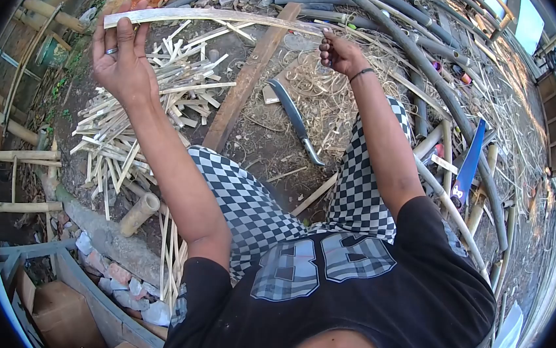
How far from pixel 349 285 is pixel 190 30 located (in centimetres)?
126.4

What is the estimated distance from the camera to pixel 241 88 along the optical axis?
0.713 m

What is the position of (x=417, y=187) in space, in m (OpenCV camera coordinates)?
(0.247, 0.028, 0.296)

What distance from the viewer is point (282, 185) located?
73.3cm

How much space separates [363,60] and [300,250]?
39.6 centimetres

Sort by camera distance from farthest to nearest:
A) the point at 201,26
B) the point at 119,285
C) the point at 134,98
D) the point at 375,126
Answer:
the point at 201,26, the point at 119,285, the point at 375,126, the point at 134,98

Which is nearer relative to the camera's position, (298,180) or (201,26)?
(298,180)

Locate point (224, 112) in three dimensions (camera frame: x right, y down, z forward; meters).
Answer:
(-0.198, -0.226, 0.709)

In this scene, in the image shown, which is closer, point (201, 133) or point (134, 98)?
point (134, 98)

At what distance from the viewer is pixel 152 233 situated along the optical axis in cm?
72.1

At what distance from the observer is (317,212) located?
0.707 m

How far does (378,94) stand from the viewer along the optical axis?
1.091ft

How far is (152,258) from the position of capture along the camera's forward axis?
2.190 feet

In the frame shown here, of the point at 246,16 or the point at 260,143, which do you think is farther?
the point at 260,143

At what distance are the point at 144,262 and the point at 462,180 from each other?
56.65 inches

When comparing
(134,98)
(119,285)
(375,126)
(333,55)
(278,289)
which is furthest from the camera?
(119,285)

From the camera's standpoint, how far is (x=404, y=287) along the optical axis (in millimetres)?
167

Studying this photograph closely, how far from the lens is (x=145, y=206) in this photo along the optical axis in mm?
629

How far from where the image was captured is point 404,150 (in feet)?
1.005

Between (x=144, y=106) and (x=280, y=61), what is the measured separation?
2.331 ft

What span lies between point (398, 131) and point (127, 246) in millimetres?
1024

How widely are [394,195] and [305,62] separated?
25.71 inches

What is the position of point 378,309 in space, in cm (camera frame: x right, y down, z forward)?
(10.3, 14.2, 15.5)
